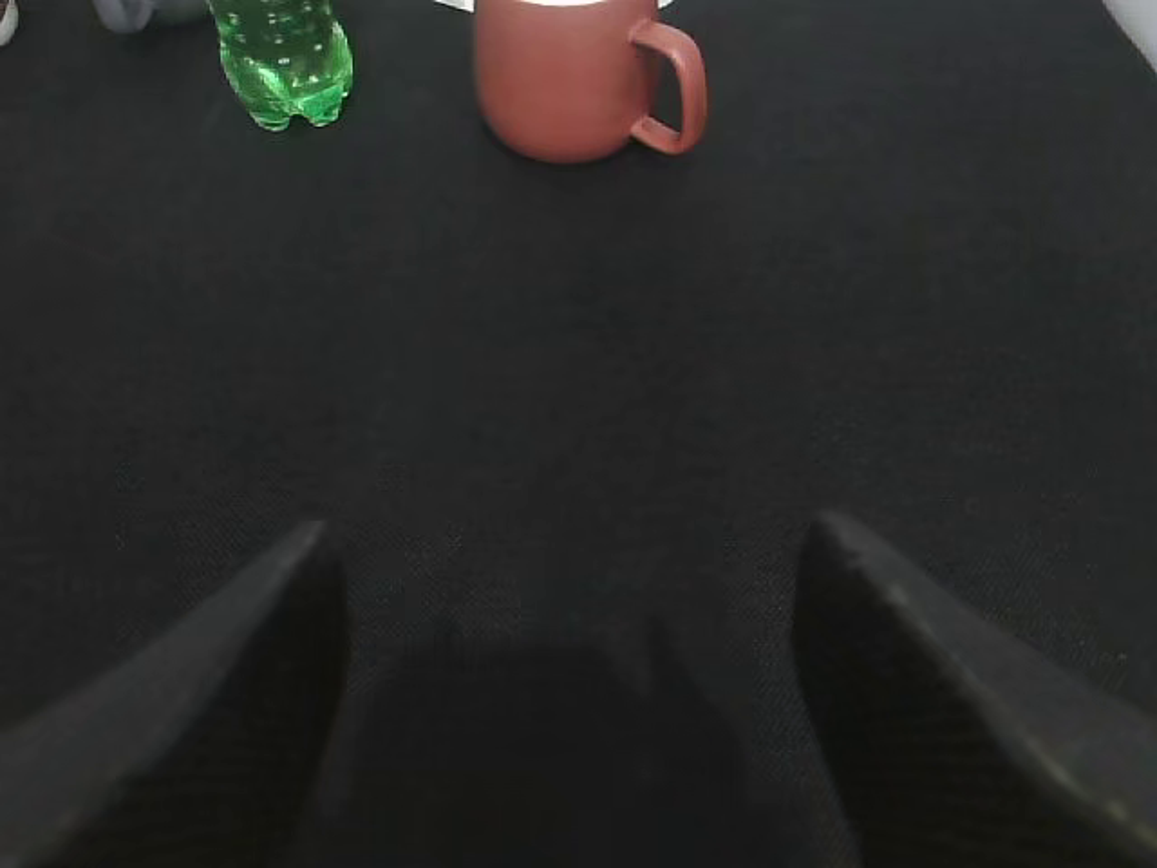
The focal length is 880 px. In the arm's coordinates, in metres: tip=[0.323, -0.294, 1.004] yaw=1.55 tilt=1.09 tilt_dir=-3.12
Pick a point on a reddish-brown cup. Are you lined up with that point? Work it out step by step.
Reddish-brown cup: pixel (564, 67)
Going straight down, the gripper lands at: (599, 787)
Gap right in the picture ≈ -0.003 m
Gap up in the picture ≈ 0.214 m
Picture right, in the arm's axes = (cos(yaw), sin(yaw)) = (cos(1.55), sin(1.55)) = (0.021, 1.000)
Picture up, in the arm's axes = (-sin(yaw), cos(yaw)) = (-1.000, 0.021)
Move = gap right × picture right + gap up × picture up = -0.003 × (0.021, 1.000) + 0.214 × (-1.000, 0.021) = (-0.214, 0.001) m
Target = tip + move = (0.323, -0.294) + (-0.214, 0.001) = (0.109, -0.293) m
Distance to move = √((-0.214)² + 0.001²) = 0.214 m
Lined up (within 0.02 m)? 0.214 ≥ 0.02, so no
